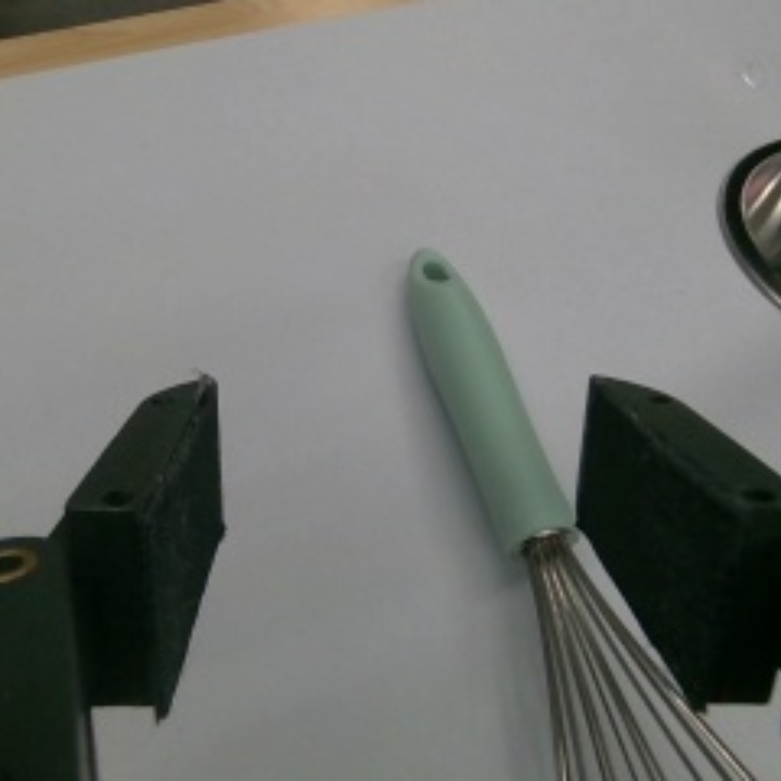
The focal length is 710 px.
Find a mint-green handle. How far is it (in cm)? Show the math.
Position in the image: (522, 496)
Endpoints: (447, 411), (513, 382)
Span in pixels = sqrt((513 - 447)^2 + (411 - 382)^2) = 72 px
Real span ≈ 2.2 cm
Depth = focal length * real span / span in pixels = 710 * 2.2 / 72 = 21.7 cm
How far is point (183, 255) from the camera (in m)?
0.28
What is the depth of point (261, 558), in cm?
21.3
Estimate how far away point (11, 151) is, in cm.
32.3
